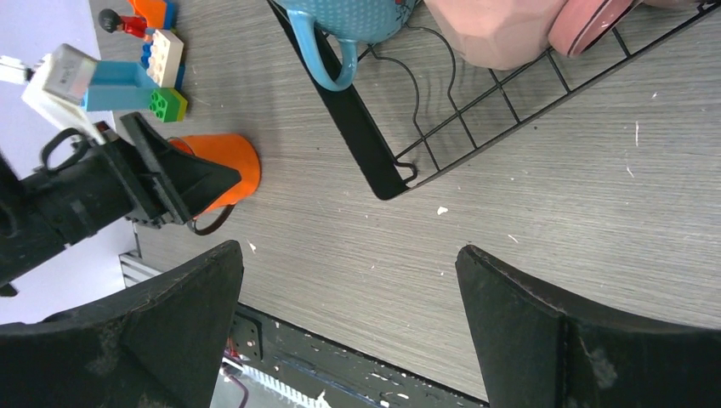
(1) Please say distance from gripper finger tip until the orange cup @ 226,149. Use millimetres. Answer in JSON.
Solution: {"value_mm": 319}
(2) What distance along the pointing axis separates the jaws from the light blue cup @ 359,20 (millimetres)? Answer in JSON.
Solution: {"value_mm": 180}
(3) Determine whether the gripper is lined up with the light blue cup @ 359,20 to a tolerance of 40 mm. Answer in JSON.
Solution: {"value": true}
